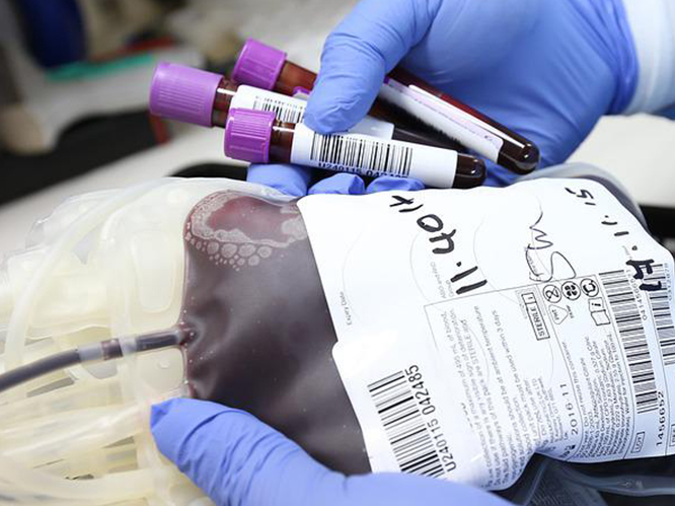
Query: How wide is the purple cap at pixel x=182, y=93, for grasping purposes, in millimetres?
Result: roughly 17 millimetres
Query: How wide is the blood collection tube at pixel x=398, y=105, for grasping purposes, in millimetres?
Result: roughly 17 millimetres
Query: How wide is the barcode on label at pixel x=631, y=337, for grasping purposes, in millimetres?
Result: roughly 7 millimetres
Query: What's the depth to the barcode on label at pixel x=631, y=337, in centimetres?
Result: Approximately 30.9 centimetres.
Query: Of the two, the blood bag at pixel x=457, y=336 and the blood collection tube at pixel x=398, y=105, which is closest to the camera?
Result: Looks like the blood bag.
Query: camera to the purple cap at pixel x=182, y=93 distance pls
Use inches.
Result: It's 14.1 inches away.
